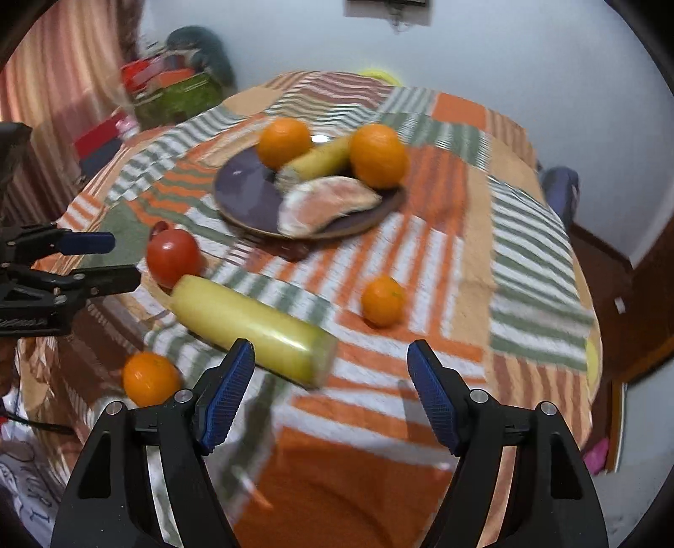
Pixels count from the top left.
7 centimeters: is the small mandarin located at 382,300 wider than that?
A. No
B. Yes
A
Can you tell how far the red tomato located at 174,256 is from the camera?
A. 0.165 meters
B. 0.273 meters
A
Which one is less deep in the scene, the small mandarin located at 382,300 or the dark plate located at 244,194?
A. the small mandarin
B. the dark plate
A
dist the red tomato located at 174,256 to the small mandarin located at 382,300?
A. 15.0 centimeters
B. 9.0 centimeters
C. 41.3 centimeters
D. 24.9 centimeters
A
